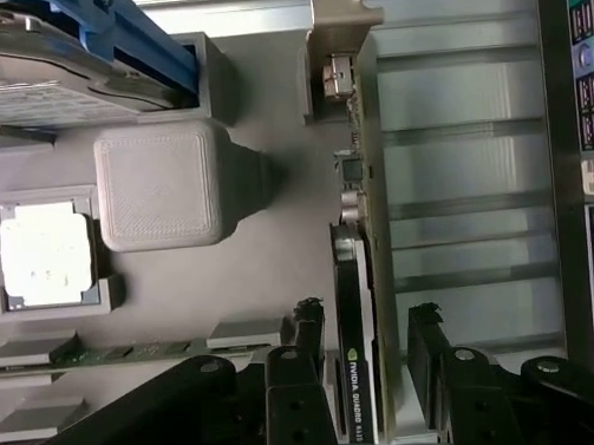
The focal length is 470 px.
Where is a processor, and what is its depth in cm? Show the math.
Pixel: (45, 256)
Edges: (42, 205), (52, 305)
Apparent size = sqrt((52 - 42)**2 + (305 - 205)**2) = 100 px
Real size ~ 5.0 cm
Distance = focal length * real size / apparent size = 470 * 5.0 / 100 = 23.5 cm
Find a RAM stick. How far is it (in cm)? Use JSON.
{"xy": [118, 355], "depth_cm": 22.5}
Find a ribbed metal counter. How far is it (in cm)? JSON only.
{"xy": [461, 129], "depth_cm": 24.9}
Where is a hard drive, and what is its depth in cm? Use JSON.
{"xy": [47, 82], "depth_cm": 13.7}
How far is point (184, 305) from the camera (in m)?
0.243
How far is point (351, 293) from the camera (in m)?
0.168
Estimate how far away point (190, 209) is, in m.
0.103
